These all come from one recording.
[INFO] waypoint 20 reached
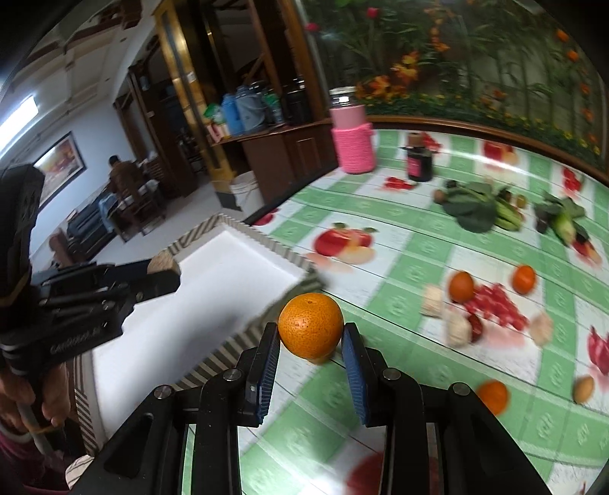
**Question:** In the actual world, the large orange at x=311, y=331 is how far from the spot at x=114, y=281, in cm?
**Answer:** 15.3 cm

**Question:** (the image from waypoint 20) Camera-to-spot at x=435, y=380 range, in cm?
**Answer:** 15.5 cm

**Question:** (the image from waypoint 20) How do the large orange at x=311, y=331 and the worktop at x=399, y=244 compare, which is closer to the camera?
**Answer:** The large orange

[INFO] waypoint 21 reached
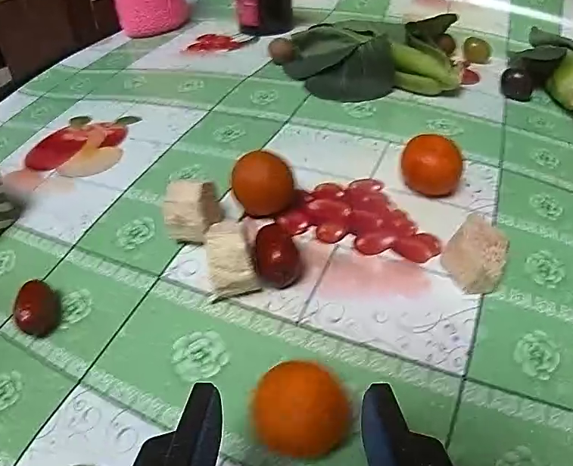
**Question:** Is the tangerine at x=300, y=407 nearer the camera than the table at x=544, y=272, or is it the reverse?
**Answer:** The tangerine

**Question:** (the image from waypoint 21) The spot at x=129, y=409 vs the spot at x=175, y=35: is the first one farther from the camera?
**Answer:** No

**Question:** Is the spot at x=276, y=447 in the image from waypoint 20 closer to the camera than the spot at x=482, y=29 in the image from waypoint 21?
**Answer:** Yes

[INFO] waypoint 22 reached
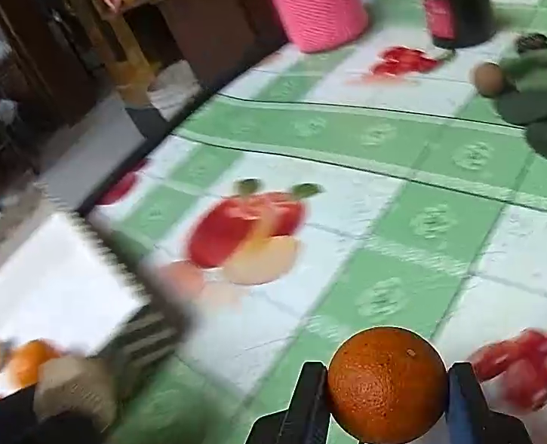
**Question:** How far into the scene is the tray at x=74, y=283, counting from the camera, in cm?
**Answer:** 29.8 cm

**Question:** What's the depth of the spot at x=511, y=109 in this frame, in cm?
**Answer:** 24.3 cm

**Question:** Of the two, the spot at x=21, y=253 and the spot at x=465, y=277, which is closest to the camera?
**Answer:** The spot at x=465, y=277

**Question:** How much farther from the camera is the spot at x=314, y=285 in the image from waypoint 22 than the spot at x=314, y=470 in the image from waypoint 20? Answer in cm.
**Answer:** 9.3 cm

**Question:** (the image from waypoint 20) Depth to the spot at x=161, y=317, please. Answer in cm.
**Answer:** 26.4 cm

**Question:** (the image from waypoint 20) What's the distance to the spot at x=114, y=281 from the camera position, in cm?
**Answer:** 13.5 cm

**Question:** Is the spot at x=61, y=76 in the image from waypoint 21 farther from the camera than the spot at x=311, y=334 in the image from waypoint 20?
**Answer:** Yes

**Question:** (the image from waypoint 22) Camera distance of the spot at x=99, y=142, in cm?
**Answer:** 287.3 cm

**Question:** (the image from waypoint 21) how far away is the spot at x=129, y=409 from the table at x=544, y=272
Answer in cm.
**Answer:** 18.7 cm

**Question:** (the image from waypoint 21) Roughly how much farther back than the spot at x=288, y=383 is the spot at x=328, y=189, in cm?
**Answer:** 10.7 cm

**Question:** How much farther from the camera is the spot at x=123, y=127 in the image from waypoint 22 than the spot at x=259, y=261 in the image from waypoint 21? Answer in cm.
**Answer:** 268.0 cm

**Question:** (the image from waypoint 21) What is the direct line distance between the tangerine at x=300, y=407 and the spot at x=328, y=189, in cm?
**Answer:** 13.5 cm

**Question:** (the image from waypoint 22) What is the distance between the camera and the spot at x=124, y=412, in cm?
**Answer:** 21.3 cm

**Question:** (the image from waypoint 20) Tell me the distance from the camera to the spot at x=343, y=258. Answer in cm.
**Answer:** 28.3 cm

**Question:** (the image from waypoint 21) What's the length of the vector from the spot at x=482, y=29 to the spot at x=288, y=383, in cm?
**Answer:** 45.4 cm

